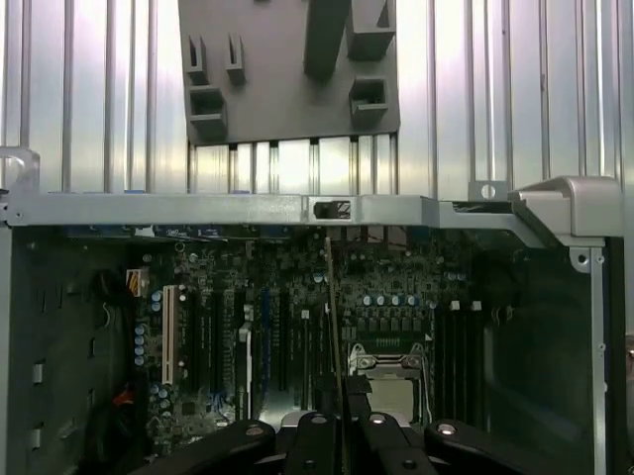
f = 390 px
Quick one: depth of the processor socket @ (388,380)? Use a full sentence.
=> The processor socket @ (388,380) appears at a camera distance of 0.357 metres.
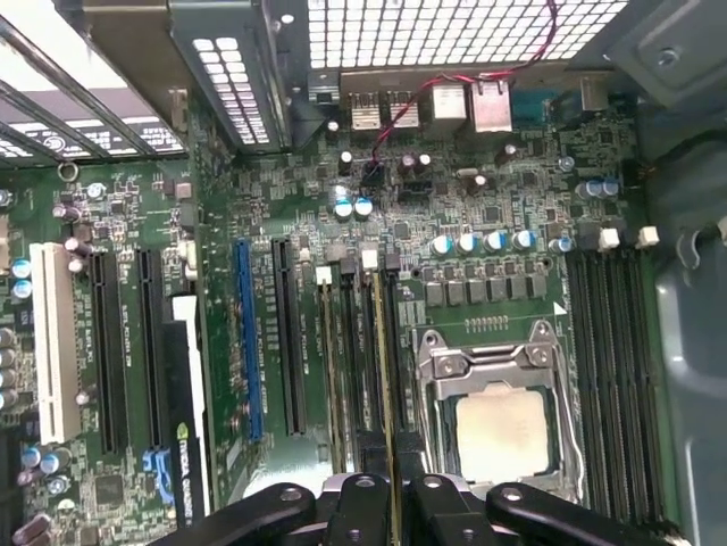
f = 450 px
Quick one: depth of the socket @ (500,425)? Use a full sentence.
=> The socket @ (500,425) appears at a camera distance of 0.212 metres.
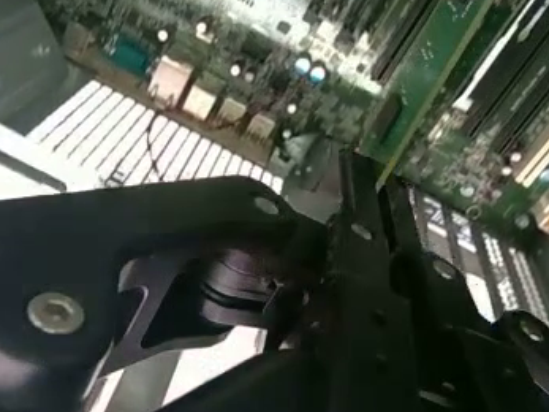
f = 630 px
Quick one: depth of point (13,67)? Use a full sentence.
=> Point (13,67) appears at a camera distance of 0.272 metres.
